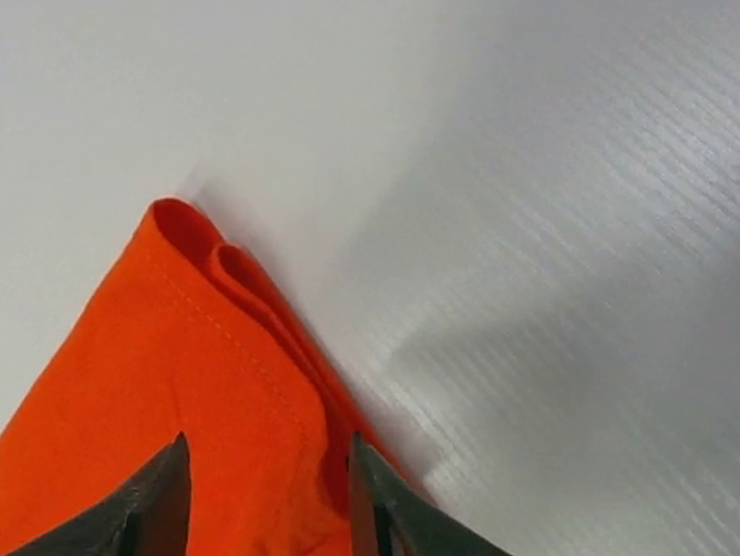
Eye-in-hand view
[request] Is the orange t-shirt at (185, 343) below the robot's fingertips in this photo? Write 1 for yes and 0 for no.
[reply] 0
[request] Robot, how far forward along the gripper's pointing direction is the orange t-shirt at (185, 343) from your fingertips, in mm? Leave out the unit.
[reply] 68
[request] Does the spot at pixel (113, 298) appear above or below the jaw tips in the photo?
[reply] above
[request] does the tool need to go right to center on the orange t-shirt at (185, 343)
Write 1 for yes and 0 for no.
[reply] 0
